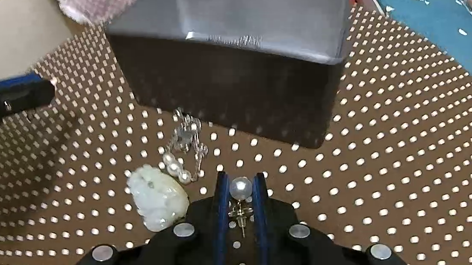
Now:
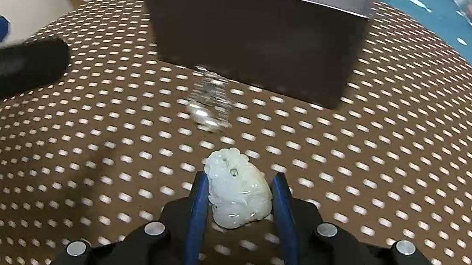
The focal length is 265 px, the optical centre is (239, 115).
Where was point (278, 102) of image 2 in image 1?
[256, 145]
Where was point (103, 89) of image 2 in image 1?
[87, 137]
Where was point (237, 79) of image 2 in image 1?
[213, 121]
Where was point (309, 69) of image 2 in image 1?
[283, 113]
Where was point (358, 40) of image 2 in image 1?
[331, 84]
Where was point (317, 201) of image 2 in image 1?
hidden
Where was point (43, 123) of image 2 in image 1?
[35, 173]
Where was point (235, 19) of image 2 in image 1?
[200, 68]
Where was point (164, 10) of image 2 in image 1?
[132, 59]
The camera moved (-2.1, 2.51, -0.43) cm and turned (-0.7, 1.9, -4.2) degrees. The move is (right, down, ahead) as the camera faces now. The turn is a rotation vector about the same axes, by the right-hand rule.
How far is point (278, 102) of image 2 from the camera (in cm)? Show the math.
Match in image 1: (256, 145)
Lens distortion: small
Corrected for the turn = (256, 145) rotated by (0.7, -1.9, 4.2) degrees = (245, 143)
Parallax in y = 143 − 102 = 41 px
Pixels from centre = 143 − 115 = 28 px
Depth = (focal length × move down − pixels from centre × move ahead) / parallax = (265 × 2.51 − 28 × (-0.43)) / 41 = (665.15 − (-12.04)) / 41 = 677.19 / 41 = 16.5 cm
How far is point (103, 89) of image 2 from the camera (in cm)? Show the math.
Match in image 1: (87, 137)
Lens distortion: too large to triangulate
Depth by eye ≈ 17.6 cm
